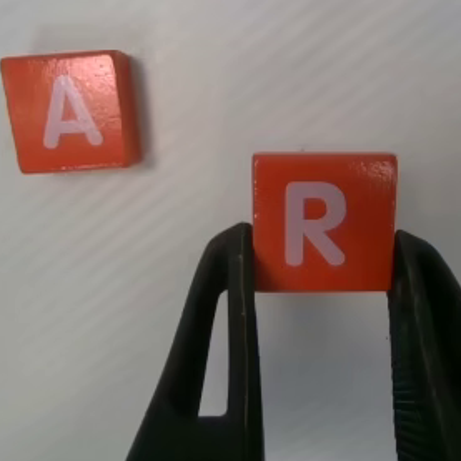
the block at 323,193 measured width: 1 inch.
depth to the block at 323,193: 4 inches.
